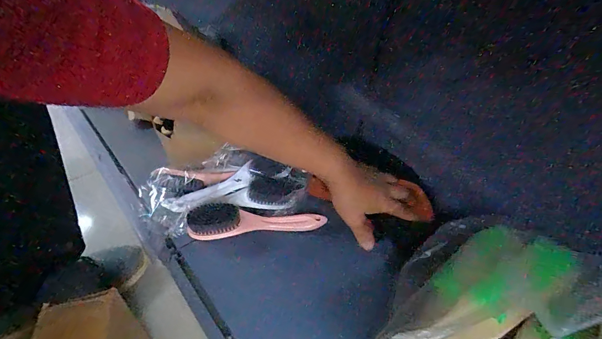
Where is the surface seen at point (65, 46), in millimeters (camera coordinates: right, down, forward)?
(-252, -132, 341)

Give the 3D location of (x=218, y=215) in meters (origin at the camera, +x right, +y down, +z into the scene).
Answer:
(-0.118, 0.065, 0.454)

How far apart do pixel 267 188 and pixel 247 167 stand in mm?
47

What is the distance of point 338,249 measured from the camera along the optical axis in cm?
44.6

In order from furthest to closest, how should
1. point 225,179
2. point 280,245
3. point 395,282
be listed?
point 225,179 > point 280,245 > point 395,282

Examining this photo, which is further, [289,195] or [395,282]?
[289,195]

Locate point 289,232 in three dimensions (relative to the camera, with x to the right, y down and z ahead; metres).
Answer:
(-0.016, 0.091, 0.464)

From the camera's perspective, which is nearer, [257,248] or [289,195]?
[257,248]

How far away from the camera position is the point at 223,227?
44.5cm

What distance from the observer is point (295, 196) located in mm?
488

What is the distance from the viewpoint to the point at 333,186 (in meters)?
0.41

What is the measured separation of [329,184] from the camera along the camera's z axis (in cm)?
40.8

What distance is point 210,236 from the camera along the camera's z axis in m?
0.44

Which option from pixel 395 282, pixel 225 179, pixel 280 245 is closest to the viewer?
pixel 395 282

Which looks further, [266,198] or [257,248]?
[266,198]

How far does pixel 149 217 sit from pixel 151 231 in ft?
0.07

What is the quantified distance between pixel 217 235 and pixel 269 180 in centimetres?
11.4

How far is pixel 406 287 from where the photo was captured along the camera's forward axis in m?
0.40

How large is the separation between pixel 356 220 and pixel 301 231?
8.6 centimetres

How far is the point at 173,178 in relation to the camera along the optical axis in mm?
468

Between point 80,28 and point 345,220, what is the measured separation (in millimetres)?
371

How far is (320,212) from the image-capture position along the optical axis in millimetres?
481

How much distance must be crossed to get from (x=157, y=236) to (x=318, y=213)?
0.761 ft
